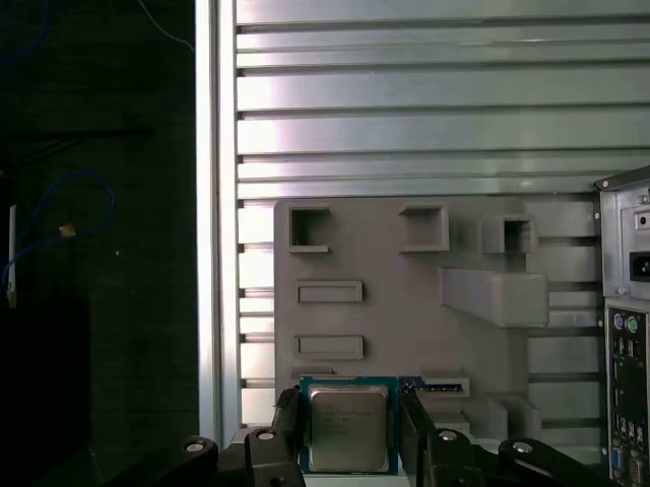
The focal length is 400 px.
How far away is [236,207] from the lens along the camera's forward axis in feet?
1.181

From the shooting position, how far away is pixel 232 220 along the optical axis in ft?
1.176

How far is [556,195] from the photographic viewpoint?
35.5 centimetres

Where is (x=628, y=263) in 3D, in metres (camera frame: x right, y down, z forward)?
(0.253, 0.012, 0.332)

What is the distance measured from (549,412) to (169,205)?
1139 millimetres

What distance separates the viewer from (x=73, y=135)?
3.622ft

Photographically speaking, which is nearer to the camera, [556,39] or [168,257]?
[556,39]

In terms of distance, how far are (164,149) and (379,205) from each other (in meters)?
1.064

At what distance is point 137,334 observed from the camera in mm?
1209

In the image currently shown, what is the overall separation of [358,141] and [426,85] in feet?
0.261

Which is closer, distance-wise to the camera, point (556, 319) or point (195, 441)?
point (195, 441)

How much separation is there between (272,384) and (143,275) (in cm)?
100.1

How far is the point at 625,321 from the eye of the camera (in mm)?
317

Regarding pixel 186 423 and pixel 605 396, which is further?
pixel 186 423

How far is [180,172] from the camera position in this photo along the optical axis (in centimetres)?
122.5

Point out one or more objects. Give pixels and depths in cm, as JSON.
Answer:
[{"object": "cpu", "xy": [349, 426], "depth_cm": 14.2}]

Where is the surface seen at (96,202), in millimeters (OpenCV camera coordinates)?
(-703, -142, 1227)

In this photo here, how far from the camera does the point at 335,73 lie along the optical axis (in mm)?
362
